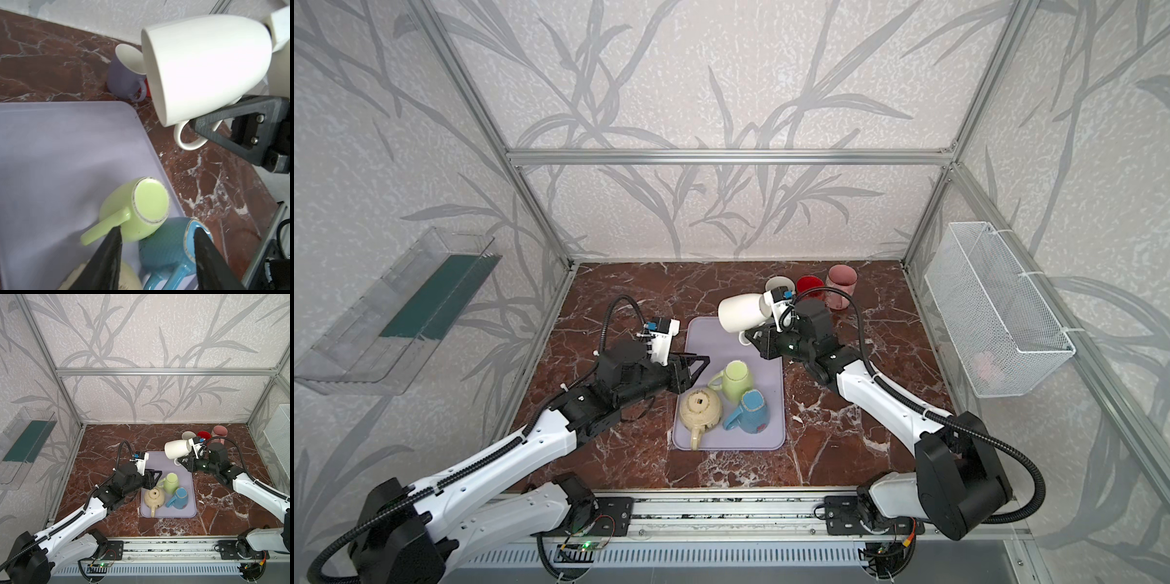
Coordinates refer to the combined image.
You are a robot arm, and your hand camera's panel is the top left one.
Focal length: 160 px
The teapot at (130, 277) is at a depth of 17.6 centimeters.
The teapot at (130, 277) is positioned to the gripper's left.
